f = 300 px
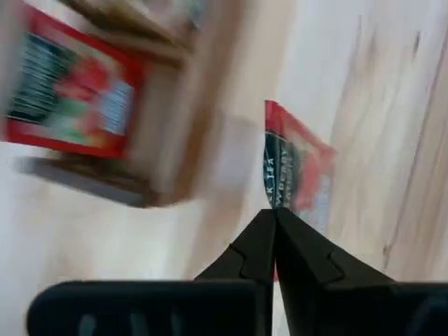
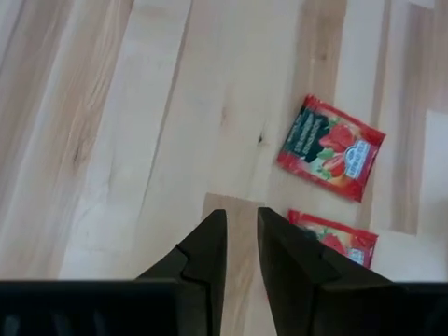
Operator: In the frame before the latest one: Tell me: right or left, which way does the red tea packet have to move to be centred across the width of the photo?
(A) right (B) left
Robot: (A)
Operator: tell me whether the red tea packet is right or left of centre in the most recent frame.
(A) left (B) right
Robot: (B)
